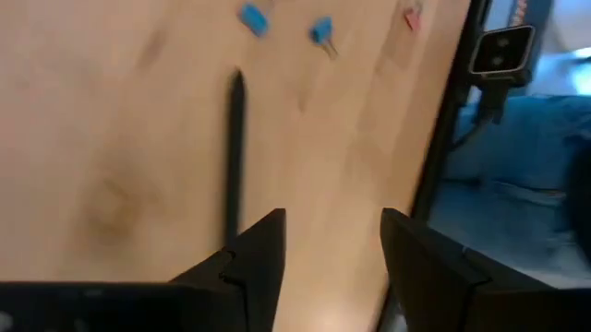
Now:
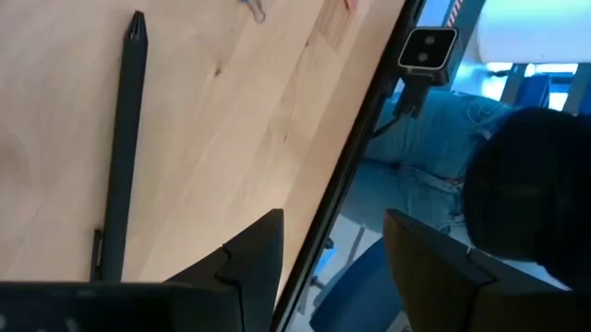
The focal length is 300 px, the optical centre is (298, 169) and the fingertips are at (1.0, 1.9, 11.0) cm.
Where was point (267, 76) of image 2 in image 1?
[343, 105]
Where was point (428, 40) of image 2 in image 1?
[502, 42]
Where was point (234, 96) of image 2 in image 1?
[316, 127]
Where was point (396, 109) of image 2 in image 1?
[474, 117]
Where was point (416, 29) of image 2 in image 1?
[486, 34]
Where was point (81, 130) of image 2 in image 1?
[202, 171]
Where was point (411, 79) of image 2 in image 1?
[487, 85]
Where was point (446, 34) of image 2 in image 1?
[520, 33]
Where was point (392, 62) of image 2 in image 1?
[464, 71]
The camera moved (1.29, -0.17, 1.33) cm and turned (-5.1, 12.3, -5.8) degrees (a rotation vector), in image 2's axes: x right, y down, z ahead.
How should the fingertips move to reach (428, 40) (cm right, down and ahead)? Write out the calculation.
In image 1: (502, 42)
Lens distortion: small
Corrected for the turn = (502, 42) rotated by (5.1, -12.3, 5.8) degrees = (436, 43)
Disparity in x = 436 − 428 = 8 px, too small to triangulate
Depth by eye ≈ 28.2 cm
Right of the camera ≈ 12.4 cm
Down from the camera ≈ -12.3 cm
From the fingertips = (right, down, depth) − fingertips = (12.4, -12.3, 28.2) − (1.0, 1.9, 11.0) = (11.4, -14.2, 17.2) cm
Between the fingers? no
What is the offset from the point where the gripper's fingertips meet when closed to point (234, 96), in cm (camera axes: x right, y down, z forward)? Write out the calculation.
In image 1: (316, 127)
Lens distortion: small
Corrected for the turn = (316, 127) rotated by (5.1, -12.3, 5.8) degrees = (257, 98)
Disparity in x = 257 − 234 = 23 px
Pixels from centre = 257 − 298 = -41 px
Depth = (focal length × move right − pixels from centre × move ahead) ÷ disparity = (300 × 1.29 − (-41) × 1.33) ÷ 23 = (387 − (-54.53)) ÷ 23 = 441.53 ÷ 23 = 19.2 cm
Right of the camera = (x − centre x) × depth ÷ focal length = (234 − 298) × 19.2 ÷ 300 = -4.1 cm
Down from the camera = (y − centre y) × depth ÷ focal length = (96 − 169) × 19.2 ÷ 300 = -4.7 cm
From the fingertips = (right, down, depth) − fingertips = (-4.1, -4.7, 19.2) − (1.0, 1.9, 11.0) = (-5.1, -6.6, 8.2) cm
Between the fingers? no
